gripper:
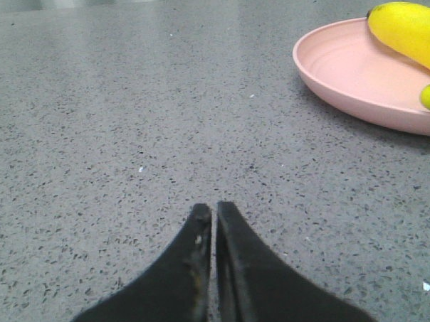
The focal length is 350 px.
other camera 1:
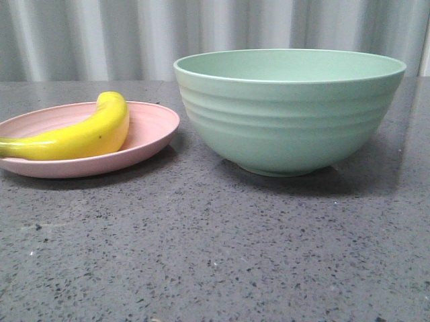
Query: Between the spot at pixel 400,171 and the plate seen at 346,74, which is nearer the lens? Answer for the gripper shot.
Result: The spot at pixel 400,171
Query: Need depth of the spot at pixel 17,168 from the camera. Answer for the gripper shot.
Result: Approx. 22.9 centimeters
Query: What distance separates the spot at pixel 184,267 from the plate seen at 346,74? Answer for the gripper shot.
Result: Approx. 27.7 centimeters
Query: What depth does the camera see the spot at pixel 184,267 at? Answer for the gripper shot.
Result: Approx. 7.4 centimeters
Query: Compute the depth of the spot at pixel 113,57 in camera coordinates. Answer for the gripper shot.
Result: Approx. 38.6 centimeters
